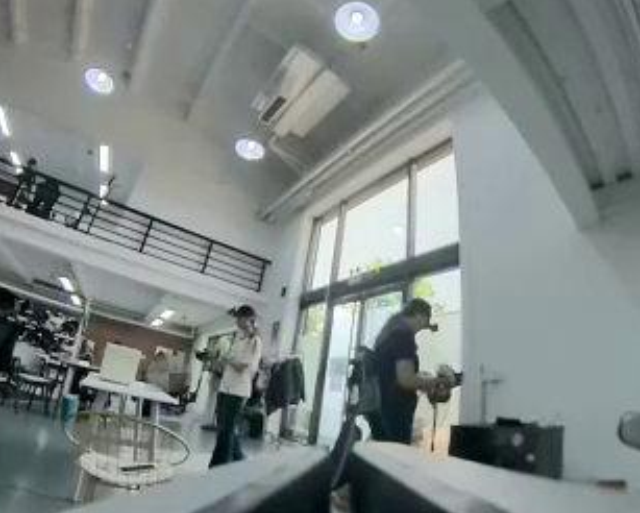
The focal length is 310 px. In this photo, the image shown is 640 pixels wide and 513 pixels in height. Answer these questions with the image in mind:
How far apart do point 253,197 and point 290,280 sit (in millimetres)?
2450

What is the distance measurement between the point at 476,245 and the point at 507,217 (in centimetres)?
40.6

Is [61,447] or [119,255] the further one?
[119,255]

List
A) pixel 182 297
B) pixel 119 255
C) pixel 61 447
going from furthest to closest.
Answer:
pixel 182 297 → pixel 119 255 → pixel 61 447

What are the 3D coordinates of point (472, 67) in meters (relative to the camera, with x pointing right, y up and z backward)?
(0.687, 0.885, -1.273)

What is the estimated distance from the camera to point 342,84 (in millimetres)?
4461

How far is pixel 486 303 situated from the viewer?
8.665 feet

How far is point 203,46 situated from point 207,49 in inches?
3.27

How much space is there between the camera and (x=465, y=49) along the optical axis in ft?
3.937

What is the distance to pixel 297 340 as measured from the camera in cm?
544.6

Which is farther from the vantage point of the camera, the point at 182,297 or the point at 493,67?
the point at 182,297

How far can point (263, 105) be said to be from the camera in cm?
475.6

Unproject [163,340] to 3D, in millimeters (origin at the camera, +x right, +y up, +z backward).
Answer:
(-4377, -2286, -8079)

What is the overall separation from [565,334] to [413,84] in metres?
4.283

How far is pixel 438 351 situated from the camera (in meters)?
3.118

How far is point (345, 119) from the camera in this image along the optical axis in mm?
5728

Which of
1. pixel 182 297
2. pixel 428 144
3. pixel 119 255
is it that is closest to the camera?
pixel 428 144

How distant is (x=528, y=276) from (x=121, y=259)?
235.60 inches

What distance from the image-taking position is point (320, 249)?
6.122 m

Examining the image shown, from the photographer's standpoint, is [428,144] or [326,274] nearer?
[428,144]

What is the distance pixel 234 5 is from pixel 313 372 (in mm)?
5969

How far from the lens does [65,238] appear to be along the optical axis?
4653 mm

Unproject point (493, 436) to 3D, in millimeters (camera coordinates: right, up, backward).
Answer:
(979, -1003, -1462)
